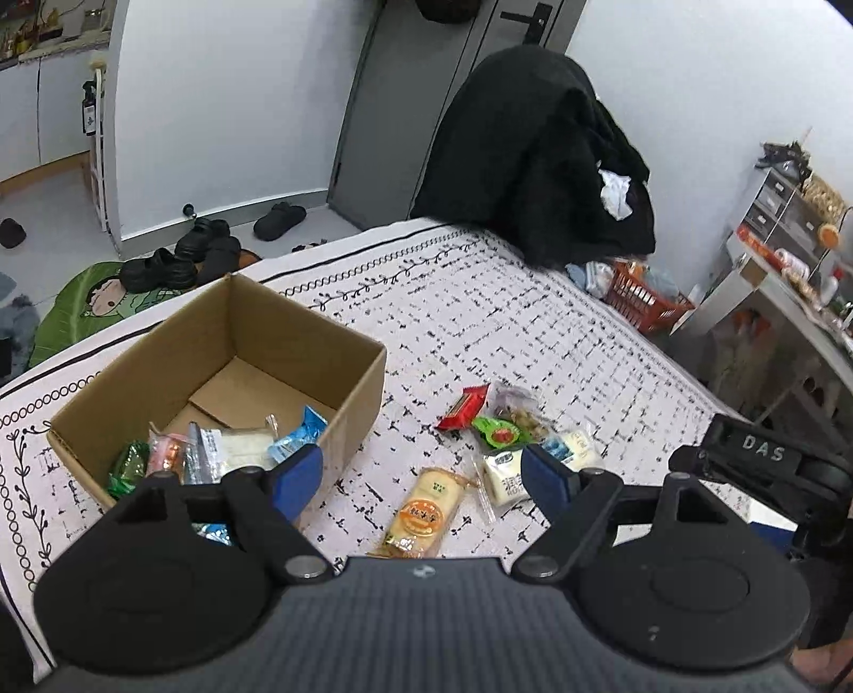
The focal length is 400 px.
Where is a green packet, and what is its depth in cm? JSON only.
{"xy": [499, 431], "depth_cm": 33.6}
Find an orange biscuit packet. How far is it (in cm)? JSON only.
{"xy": [425, 513], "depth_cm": 25.9}
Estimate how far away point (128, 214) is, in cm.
91.6
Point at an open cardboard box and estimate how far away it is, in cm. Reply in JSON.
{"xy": [298, 329], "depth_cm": 29.0}
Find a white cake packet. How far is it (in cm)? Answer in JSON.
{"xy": [507, 481], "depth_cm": 29.2}
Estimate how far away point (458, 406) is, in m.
0.348
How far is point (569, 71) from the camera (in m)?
0.478
